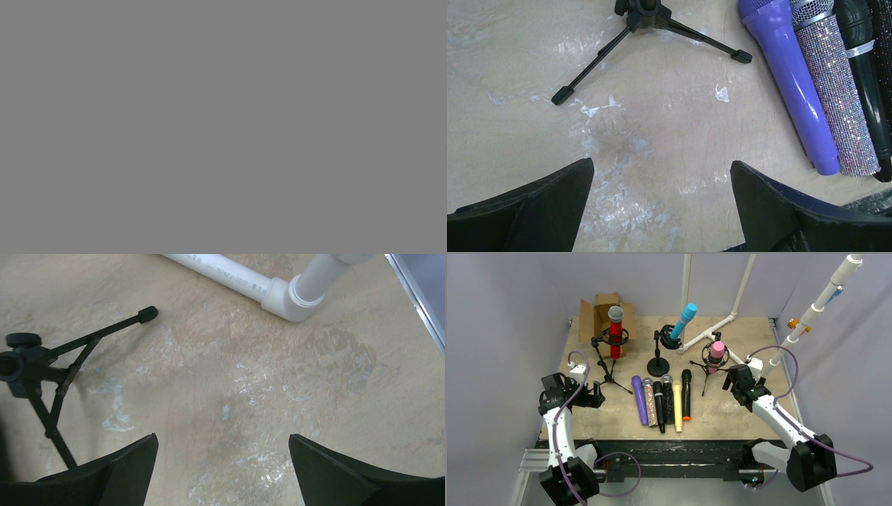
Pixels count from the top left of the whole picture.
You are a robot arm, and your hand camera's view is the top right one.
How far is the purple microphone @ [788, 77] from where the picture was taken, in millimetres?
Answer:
247 millimetres
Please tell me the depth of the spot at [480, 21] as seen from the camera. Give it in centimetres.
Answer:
22.3 centimetres
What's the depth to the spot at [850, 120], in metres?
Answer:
0.253 metres
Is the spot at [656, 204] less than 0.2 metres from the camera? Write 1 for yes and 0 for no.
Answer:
0
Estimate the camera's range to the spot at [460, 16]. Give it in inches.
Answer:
8.7 inches
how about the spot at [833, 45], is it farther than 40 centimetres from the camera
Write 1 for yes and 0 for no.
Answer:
0
